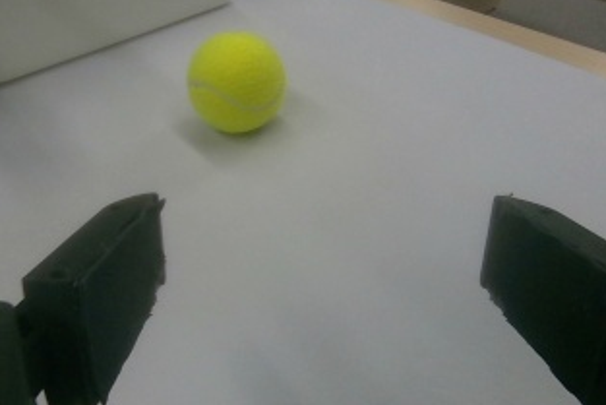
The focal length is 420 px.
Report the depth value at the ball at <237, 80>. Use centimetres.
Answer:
The camera is 26.2 cm from the ball at <237, 80>.
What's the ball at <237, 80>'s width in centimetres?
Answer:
I'd say 6.5 cm.
